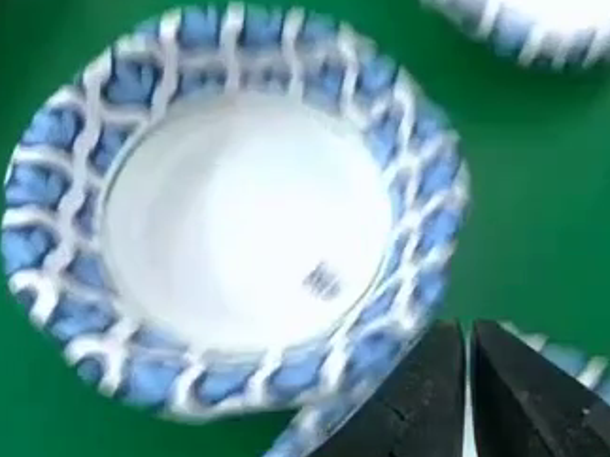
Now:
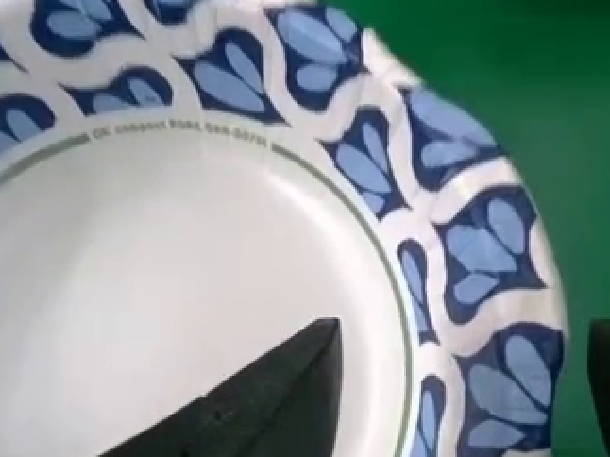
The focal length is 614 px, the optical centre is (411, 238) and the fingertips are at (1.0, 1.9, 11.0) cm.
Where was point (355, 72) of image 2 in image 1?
[387, 96]
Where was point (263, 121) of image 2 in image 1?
[331, 114]
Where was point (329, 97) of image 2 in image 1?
[372, 106]
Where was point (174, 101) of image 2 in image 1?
[289, 92]
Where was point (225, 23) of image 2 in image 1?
[331, 60]
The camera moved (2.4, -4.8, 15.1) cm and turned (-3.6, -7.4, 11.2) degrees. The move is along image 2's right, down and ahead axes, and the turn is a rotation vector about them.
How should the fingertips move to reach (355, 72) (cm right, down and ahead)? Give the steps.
Same point in image 1: (387, 96)
Lens distortion: small
With the camera's turn undone = (387, 96) rotated by (3.6, 7.4, -11.2) degrees = (435, 55)
Shift in x = 435 - 355 = 80 px
Pixels from centre = 435 - 411 = 24 px
Depth = (focal length * move right - pixels from centre * move ahead) / shift = (614 * 2.4 - 24 * 15.1) / 80 = (1473.6 - 362.4) / 80 = 1111.2 / 80 = 13.9 cm
Right of the camera = (x - centre x) * depth / focal length = (355 - 411) * 13.9 / 614 = -1.3 cm
Down from the camera = (y - centre y) * depth / focal length = (72 - 238) * 13.9 / 614 = -3.8 cm
Offset = (right, down, depth) - fingertips = (-1.3, -3.8, 13.9) - (1.0, 1.9, 11.0) = (-2.3, -5.7, 2.9) cm
Between the fingers? no
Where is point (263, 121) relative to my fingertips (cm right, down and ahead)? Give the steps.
Same point in image 1: (331, 114)
Lens distortion: small
With the camera's turn undone = (331, 114) rotated by (3.6, 7.4, -11.2) degrees = (383, 85)
Shift in x = 383 - 263 = 120 px
Pixels from centre = 383 - 411 = -28 px
Depth = (focal length * move right - pixels from centre * move ahead) / shift = (614 * 2.4 - (-28) * 15.1) / 120 = (1473.6 - (-422.8)) / 120 = 1896.4 / 120 = 15.8 cm
Right of the camera = (x - centre x) * depth / focal length = (263 - 411) * 15.8 / 614 = -3.8 cm
Down from the camera = (y - centre y) * depth / focal length = (121 - 238) * 15.8 / 614 = -3.0 cm
Offset = (right, down, depth) - fingertips = (-3.8, -3.0, 15.8) - (1.0, 1.9, 11.0) = (-4.8, -4.9, 4.8) cm
Between the fingers? no
